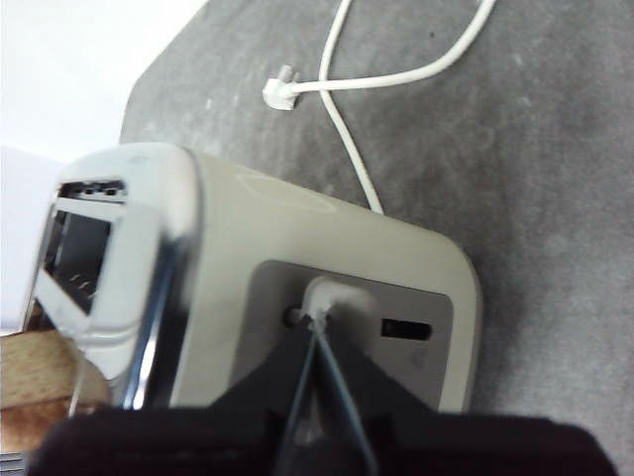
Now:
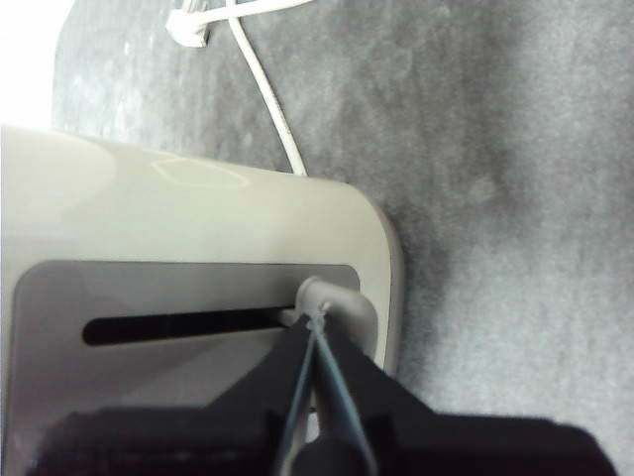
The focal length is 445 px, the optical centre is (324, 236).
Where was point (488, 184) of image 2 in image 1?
[562, 240]
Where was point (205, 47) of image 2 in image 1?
[292, 110]
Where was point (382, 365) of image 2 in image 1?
[466, 386]
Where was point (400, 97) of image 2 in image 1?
[482, 165]
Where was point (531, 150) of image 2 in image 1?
[600, 215]
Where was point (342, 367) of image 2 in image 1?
on the gripper
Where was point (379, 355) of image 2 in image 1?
[464, 377]
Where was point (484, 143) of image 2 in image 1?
[559, 207]
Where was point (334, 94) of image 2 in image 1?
[419, 158]
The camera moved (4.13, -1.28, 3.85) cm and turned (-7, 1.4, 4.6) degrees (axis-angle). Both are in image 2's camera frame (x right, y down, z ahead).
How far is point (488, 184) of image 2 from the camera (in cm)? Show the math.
Match in image 1: (562, 240)
Lens distortion: small
With the camera's turn undone = (562, 240) rotated by (7, -1.4, -4.6) degrees = (548, 167)
Shift in x = 548 − 488 = 60 px
Pixels from centre = 548 − 324 = 224 px
Depth = (focal length × move right − pixels from centre × move ahead) ÷ shift = (445 × 4.13 − 224 × 3.85) ÷ 60 = (1837.85 − 862.4) ÷ 60 = 975.45 ÷ 60 = 16.3 cm
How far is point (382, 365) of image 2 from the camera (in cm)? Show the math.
Match in image 1: (466, 386)
Lens distortion: small
With the camera's turn undone = (466, 386) rotated by (7, -1.4, -4.6) degrees = (459, 316)
Shift in x = 459 − 382 = 77 px
Pixels from centre = 459 − 324 = 135 px
Depth = (focal length × move right − pixels from centre × move ahead) ÷ shift = (445 × 4.13 − 135 × 3.85) ÷ 77 = (1837.85 − 519.75) ÷ 77 = 1318.1 ÷ 77 = 17.1 cm
